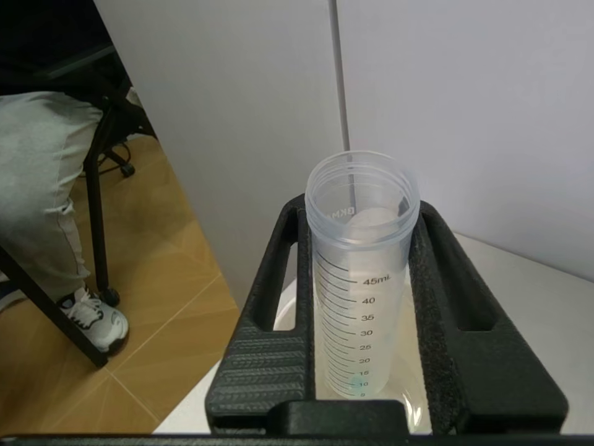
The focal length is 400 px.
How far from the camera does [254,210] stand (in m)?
0.65

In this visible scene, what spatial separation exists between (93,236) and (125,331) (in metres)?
0.33

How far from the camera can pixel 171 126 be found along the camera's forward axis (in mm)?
669

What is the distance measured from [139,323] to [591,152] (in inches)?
53.19

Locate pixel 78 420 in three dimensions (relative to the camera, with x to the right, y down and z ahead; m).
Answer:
(-0.597, 0.542, 1.133)

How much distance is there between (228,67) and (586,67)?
349 millimetres

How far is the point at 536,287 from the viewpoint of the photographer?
0.27 m

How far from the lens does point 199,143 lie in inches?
25.02

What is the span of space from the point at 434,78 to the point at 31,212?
983 millimetres

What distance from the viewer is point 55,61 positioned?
1.04m

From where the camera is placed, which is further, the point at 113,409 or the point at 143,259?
the point at 143,259

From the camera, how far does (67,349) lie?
1316 millimetres

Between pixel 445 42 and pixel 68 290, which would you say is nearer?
pixel 445 42

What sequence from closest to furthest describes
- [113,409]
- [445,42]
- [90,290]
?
[445,42] → [113,409] → [90,290]

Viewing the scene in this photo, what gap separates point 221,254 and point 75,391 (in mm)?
668

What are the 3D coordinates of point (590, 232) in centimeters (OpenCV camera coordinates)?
(19.8, 0.7, 25.3)

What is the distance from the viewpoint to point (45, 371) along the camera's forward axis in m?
1.27

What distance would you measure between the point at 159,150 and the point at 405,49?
2.03 meters

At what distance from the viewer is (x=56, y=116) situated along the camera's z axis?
3.473ft

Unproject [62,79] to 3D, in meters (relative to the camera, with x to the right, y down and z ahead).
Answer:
(-0.602, -0.370, 1.064)

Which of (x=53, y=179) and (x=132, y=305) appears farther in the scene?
(x=132, y=305)

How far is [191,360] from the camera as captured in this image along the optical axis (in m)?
1.19

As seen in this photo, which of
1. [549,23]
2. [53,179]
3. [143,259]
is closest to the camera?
[549,23]
